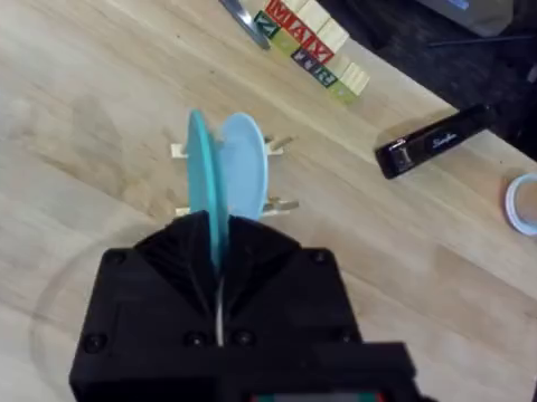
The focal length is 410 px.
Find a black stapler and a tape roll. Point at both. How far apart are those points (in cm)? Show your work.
Black stapler: pixel (425, 142), depth: about 45.4 cm
Tape roll: pixel (534, 206), depth: about 51.8 cm
Difference in the image plane: about 18.6 cm
Depth difference = 51.8 - 45.4 = 6.4 cm
Distance = sqrt(difference in the image plane^2 + depth difference^2) = sqrt(18.6^2 + 6.4^2) = 19.7 cm
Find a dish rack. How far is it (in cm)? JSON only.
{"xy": [276, 206], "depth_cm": 43.7}
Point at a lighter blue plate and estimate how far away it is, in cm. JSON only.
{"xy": [244, 165], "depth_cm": 36.4}
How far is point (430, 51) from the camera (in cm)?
165.2
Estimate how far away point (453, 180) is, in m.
0.54
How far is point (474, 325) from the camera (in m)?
0.52
